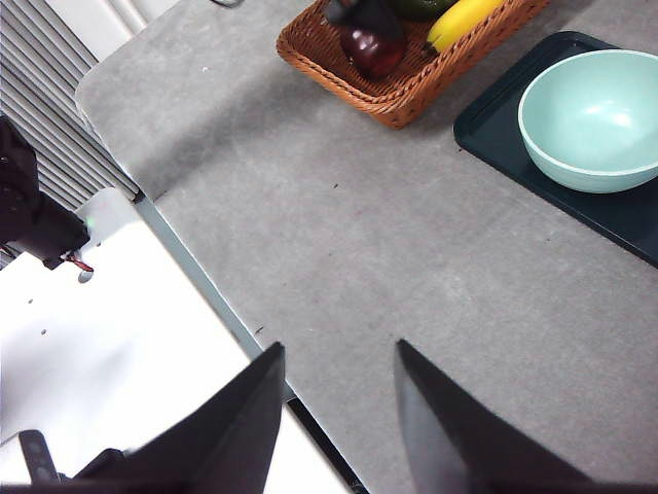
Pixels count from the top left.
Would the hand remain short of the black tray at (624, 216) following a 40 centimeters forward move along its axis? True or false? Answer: False.
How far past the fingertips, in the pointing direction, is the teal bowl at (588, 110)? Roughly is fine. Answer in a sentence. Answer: Ignoring sideways offset, the teal bowl at (588, 110) is ahead of the fingertips along the approach axis by 30 centimeters.
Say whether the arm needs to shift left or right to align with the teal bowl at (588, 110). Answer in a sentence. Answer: The teal bowl at (588, 110) lies to the gripper's right.
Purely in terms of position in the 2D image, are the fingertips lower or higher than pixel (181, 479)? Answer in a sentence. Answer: In the 2D image, the fingertips appear higher than pixel (181, 479).
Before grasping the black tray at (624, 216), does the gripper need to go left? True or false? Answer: False.
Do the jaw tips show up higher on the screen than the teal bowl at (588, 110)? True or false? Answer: False.
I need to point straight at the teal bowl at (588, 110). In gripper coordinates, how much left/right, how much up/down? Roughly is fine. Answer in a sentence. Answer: The sideways and vertical offset from the gripper's axis to the teal bowl at (588, 110) is 21 centimeters right and 4 centimeters up.
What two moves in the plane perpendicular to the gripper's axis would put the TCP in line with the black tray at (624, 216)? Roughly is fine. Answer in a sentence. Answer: In the end effector's frame, pointing the fingers straight at the black tray at (624, 216) calls for a shift of 22 centimeters right and 4 centimeters down.
